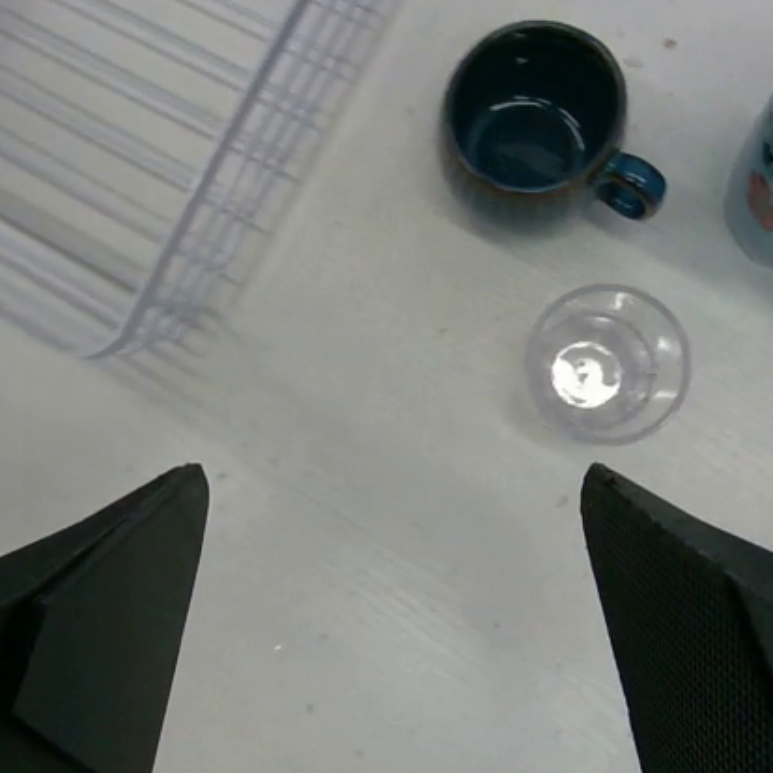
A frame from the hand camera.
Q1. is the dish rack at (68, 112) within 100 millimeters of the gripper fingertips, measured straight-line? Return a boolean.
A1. False

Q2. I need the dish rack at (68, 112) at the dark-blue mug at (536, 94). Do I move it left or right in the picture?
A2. right

